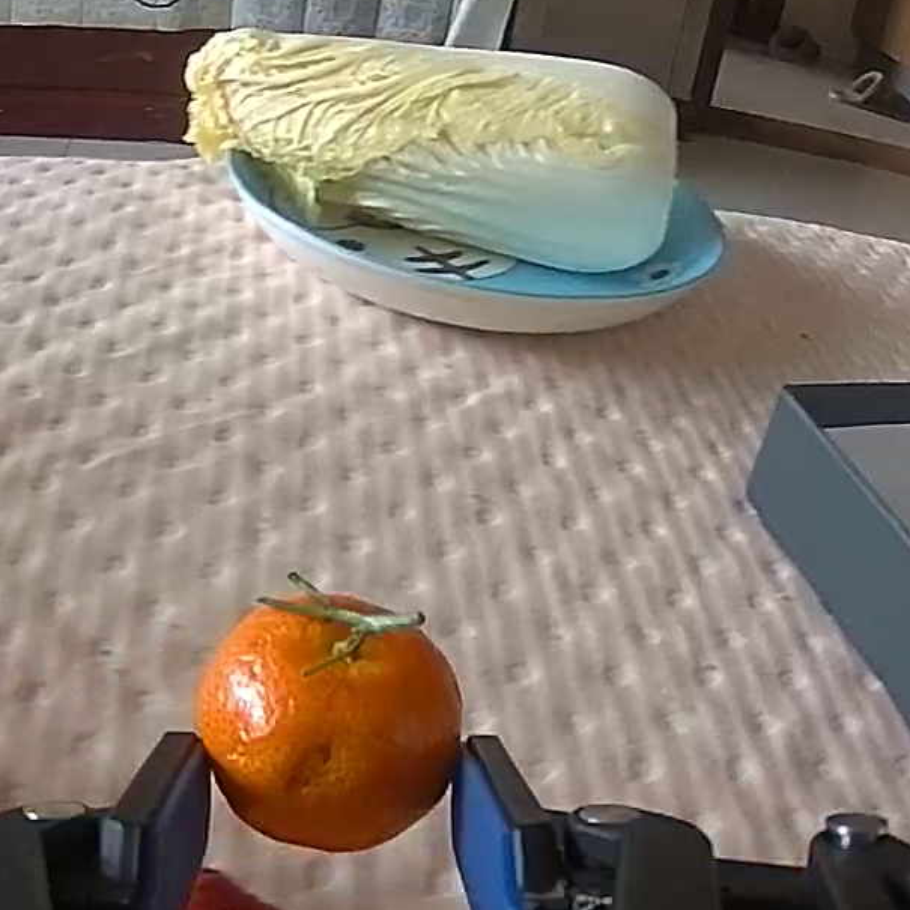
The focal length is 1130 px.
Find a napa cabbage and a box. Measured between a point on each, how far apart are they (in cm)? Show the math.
Napa cabbage: pixel (442, 145), depth ≈ 39.7 cm
Box: pixel (849, 476), depth ≈ 28.1 cm
Difference in the image plane ≈ 15.8 cm
Depth difference = 39.7 - 28.1 = 11.6 cm
Straight-line distance = √(difference in the image plane² + depth difference²) = √(15.8² + 11.6²) = 19.6 cm
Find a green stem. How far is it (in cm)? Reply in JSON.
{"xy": [349, 620], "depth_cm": 14.9}
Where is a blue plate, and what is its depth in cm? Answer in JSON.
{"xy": [691, 265], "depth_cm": 41.8}
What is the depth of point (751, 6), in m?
3.054
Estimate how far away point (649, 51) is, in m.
2.028
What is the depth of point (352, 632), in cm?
14.7
